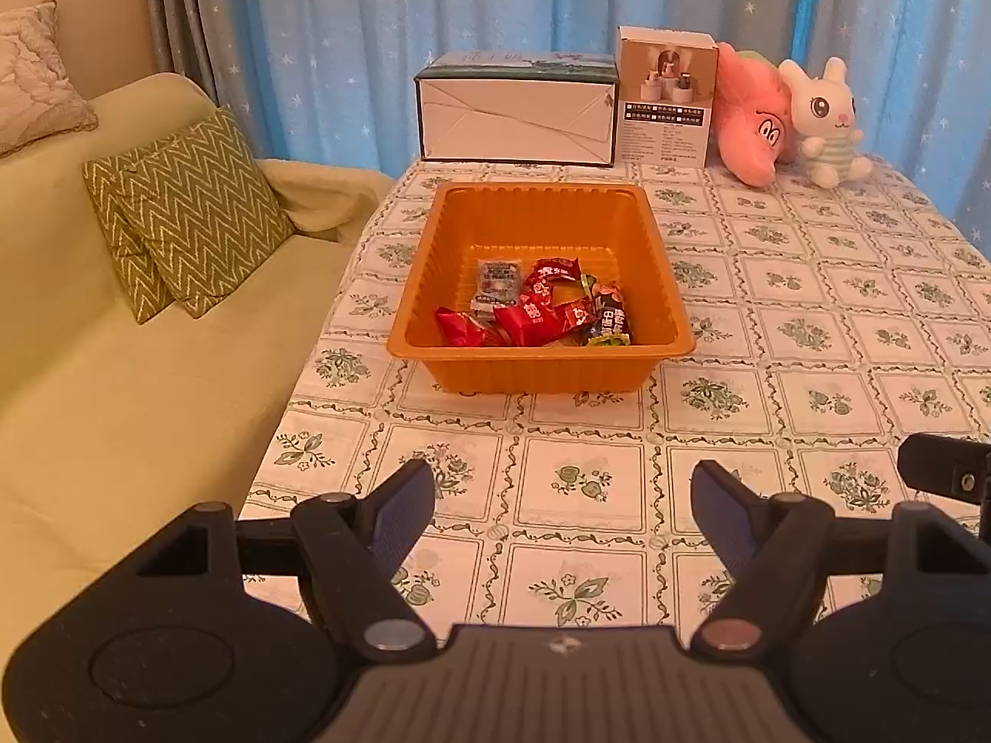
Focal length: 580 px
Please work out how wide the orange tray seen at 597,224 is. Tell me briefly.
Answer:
Looks like 21.3 centimeters.
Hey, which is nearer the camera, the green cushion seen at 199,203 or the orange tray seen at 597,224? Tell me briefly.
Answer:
The orange tray.
